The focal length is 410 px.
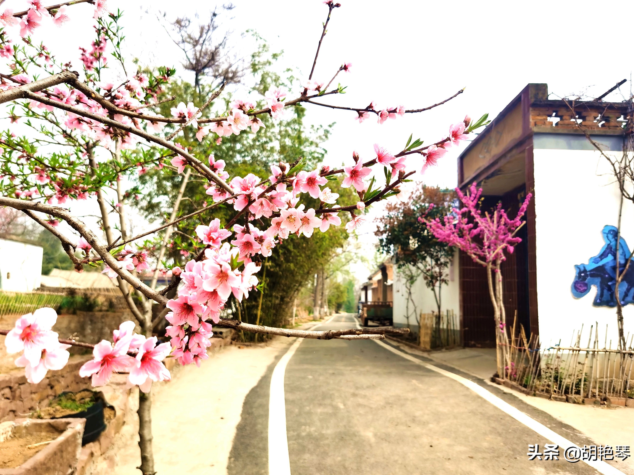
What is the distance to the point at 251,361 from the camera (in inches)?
332

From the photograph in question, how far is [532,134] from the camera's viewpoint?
6.85 metres

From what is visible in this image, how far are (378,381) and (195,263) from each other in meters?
6.07

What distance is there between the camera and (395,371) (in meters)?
7.68

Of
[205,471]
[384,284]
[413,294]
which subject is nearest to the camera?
[205,471]

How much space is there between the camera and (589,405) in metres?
5.50

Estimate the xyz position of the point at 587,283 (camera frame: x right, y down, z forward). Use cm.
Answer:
(430, 72, 648)

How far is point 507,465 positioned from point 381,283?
106 ft

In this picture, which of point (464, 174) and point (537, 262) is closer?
point (537, 262)

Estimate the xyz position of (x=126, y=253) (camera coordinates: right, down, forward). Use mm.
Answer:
(-963, 83, 2074)

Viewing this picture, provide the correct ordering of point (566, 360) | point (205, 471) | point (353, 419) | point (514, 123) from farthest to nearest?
1. point (514, 123)
2. point (566, 360)
3. point (353, 419)
4. point (205, 471)

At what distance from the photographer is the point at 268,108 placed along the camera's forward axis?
2.04 m

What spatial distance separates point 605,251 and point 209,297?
7.20m

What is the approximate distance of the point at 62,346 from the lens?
1102mm

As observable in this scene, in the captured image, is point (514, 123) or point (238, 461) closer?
point (238, 461)

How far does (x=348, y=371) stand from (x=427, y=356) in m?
3.10

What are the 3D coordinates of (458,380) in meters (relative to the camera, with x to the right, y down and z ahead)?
(2.36, 2.38, 6.81)

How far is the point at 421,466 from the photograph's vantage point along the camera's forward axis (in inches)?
144

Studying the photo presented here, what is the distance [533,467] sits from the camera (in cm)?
363

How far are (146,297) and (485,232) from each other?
276 inches

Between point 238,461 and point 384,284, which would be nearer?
point 238,461

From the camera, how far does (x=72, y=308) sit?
7.91 m

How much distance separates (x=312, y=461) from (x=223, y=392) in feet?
8.51
